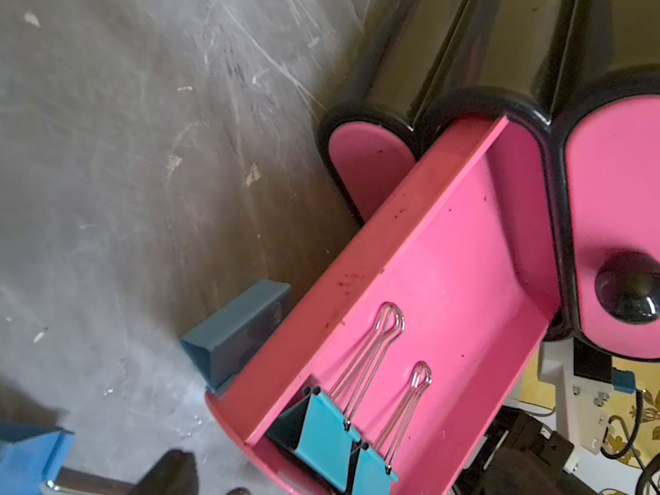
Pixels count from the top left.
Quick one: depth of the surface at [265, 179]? Approx. 21.5 cm.
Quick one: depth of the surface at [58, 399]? Approx. 14.6 cm.
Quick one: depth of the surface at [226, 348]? Approx. 18.0 cm.
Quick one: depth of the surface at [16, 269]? Approx. 13.3 cm.
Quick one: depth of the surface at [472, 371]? Approx. 29.0 cm.
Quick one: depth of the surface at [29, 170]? Approx. 13.3 cm.
